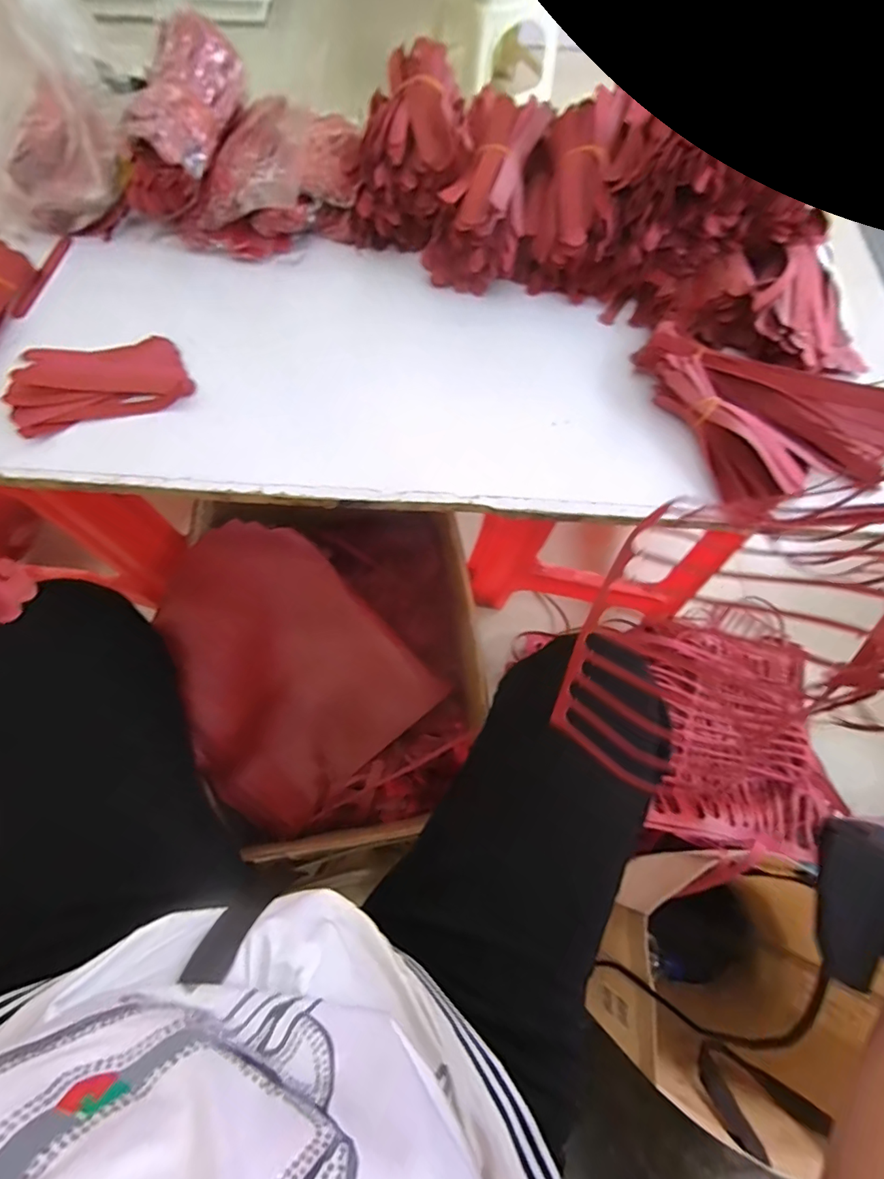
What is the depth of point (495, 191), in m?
0.460
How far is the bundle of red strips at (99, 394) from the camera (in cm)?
47.9
